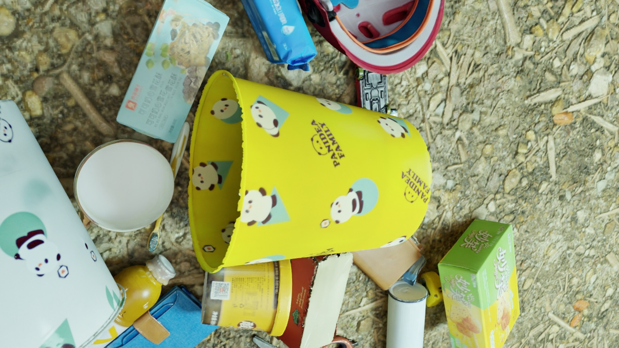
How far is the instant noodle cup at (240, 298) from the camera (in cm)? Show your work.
Opposite edges: (202, 298), (291, 298)
Actual size ~ 12.8 cm
Apparent size = 291 - 202 = 89 px
Focal length ~ 440 px
Distance from the camera = focal length * actual size / apparent size = 440 * 12.8 / 89 = 63.3 cm
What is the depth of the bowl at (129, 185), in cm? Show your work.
Opposite edges: (73, 187), (173, 187)
Actual size ~ 12.6 cm
Apparent size = 173 - 73 = 100 px
Distance from the camera = focal length * actual size / apparent size = 440 * 12.6 / 100 = 55.4 cm
